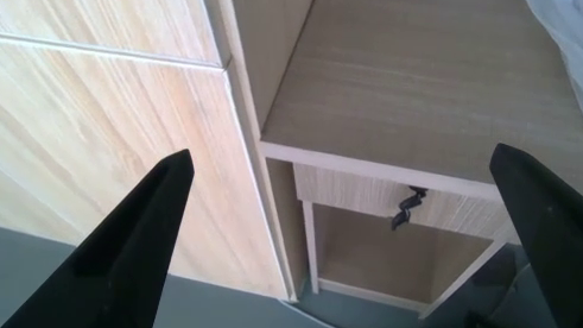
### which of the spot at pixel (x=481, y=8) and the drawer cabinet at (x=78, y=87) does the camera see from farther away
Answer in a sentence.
Of the spot at pixel (x=481, y=8) and the drawer cabinet at (x=78, y=87), the one sitting further away is the spot at pixel (x=481, y=8).

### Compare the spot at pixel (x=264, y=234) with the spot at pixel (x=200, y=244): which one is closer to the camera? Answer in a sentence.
Comparing the spot at pixel (x=264, y=234) with the spot at pixel (x=200, y=244), the nearer to the camera is the spot at pixel (x=264, y=234).

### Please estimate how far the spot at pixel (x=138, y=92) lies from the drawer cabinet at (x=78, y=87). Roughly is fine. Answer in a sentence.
The real-world distance between the spot at pixel (x=138, y=92) and the drawer cabinet at (x=78, y=87) is approximately 3 inches.

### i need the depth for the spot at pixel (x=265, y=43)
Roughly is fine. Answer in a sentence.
In camera coordinates, the spot at pixel (x=265, y=43) has a depth of 14 inches.

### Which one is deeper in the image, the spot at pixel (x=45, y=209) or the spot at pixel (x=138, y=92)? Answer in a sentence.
Between the spot at pixel (x=138, y=92) and the spot at pixel (x=45, y=209), the greater distance from the camera belongs to the spot at pixel (x=45, y=209).

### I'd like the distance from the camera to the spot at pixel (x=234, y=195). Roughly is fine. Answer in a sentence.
The spot at pixel (x=234, y=195) sits 20 inches from the camera.

